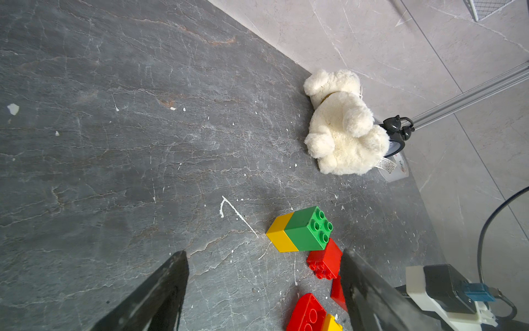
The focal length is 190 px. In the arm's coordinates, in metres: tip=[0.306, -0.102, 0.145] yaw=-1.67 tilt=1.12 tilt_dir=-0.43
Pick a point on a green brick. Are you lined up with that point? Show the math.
Green brick: at (309, 228)
Where the gripper would land if it went straight down: (192, 271)
Gap right in the image: about 0.095 m
Gap up in the image: about 0.037 m
Image right, in the arm's axes = (cos(yaw), sin(yaw)) = (cos(-1.67), sin(-1.67)) = (-0.099, -0.995)
Image up, in the arm's axes = (-sin(yaw), cos(yaw)) = (0.995, -0.099)
Move = gap right * image right + gap up * image up = 0.095 * (-0.099, -0.995) + 0.037 * (0.995, -0.099) = (0.027, -0.098) m
New position = tip + move = (0.306, -0.102) + (0.027, -0.098) = (0.333, -0.200) m
Length of the move = sqrt(0.027^2 + (-0.098)^2) = 0.102 m
Lined up (within 0.02 m)? 0.102 >= 0.02, so no
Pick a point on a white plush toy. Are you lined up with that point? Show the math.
White plush toy: at (348, 144)
Where the gripper would land if it went straight down: (192, 271)
Gap right in the image: about 0.233 m
Gap up in the image: about 0.198 m
Image right, in the arm's axes = (cos(yaw), sin(yaw)) = (cos(-1.67), sin(-1.67)) = (-0.099, -0.995)
Image up, in the arm's axes = (-sin(yaw), cos(yaw)) = (0.995, -0.099)
Move = gap right * image right + gap up * image up = 0.233 * (-0.099, -0.995) + 0.198 * (0.995, -0.099) = (0.174, -0.251) m
New position = tip + move = (0.306, -0.102) + (0.174, -0.251) = (0.480, -0.353) m
Length of the move = sqrt(0.174^2 + (-0.251)^2) = 0.305 m
Lined up (within 0.02 m)? 0.305 >= 0.02, so no
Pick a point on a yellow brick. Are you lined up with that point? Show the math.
Yellow brick: at (276, 235)
Where the gripper would land if it went straight down: (192, 271)
Gap right in the image: about 0.094 m
Gap up in the image: about 0.039 m
Image right, in the arm's axes = (cos(yaw), sin(yaw)) = (cos(-1.67), sin(-1.67)) = (-0.099, -0.995)
Image up, in the arm's axes = (-sin(yaw), cos(yaw)) = (0.995, -0.099)
Move = gap right * image right + gap up * image up = 0.094 * (-0.099, -0.995) + 0.039 * (0.995, -0.099) = (0.029, -0.097) m
New position = tip + move = (0.306, -0.102) + (0.029, -0.097) = (0.335, -0.199) m
Length of the move = sqrt(0.029^2 + (-0.097)^2) = 0.101 m
Lined up (within 0.02 m)? 0.101 >= 0.02, so no
